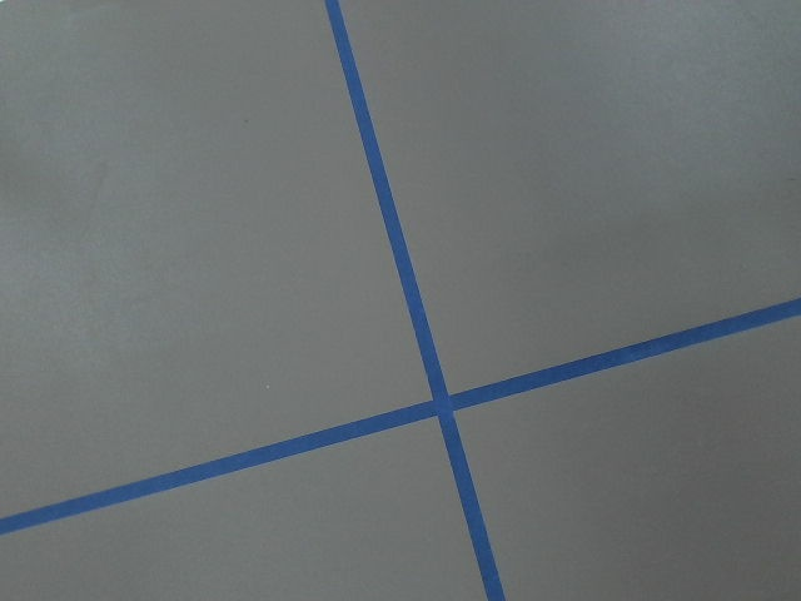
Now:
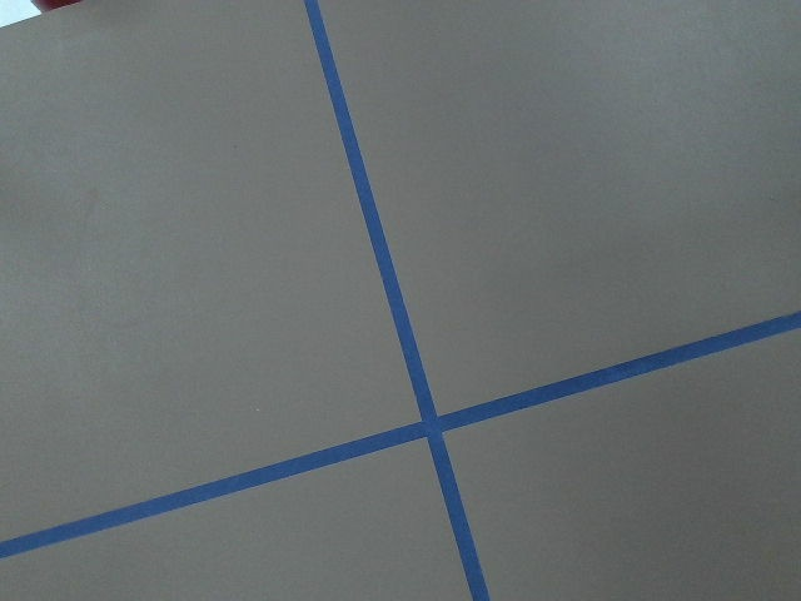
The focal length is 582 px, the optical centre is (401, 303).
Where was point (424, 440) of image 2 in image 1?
[435, 418]
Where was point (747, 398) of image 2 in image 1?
[765, 381]
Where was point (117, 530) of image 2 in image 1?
[124, 505]
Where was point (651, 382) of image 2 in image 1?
[667, 363]
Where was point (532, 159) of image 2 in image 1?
[548, 136]
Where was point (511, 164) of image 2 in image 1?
[526, 141]
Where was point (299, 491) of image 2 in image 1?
[309, 468]
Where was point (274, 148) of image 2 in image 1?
[286, 123]
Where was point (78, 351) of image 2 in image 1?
[86, 325]
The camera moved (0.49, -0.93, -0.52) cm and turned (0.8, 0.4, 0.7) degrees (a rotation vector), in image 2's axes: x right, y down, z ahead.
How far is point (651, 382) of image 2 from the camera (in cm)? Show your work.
Same point in image 1: (667, 363)
Lens distortion: small
Corrected for the turn = (667, 363) rotated by (-0.8, -0.4, -0.7) degrees = (663, 368)
Parallax in y = 368 - 382 = -14 px
Pixels from centre = 368 - 303 = 65 px
Depth = (focal length * move down - pixels from centre * move ahead) / parallax = (582 * (-0.93) - 65 * (-0.52)) / (-14) = (-541.26 - (-33.8)) / (-14) = -507.46 / (-14) = 36.2 cm
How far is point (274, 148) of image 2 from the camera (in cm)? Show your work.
Same point in image 1: (286, 123)
Lens distortion: small
Corrected for the turn = (286, 123) rotated by (-0.8, -0.4, -0.7) degrees = (280, 133)
Parallax in y = 133 - 148 = -15 px
Pixels from centre = 133 - 303 = -170 px
Depth = (focal length * move down - pixels from centre * move ahead) / parallax = (582 * (-0.93) - (-170) * (-0.52)) / (-15) = (-541.26 - 88.4) / (-15) = -629.66 / (-15) = 42.0 cm
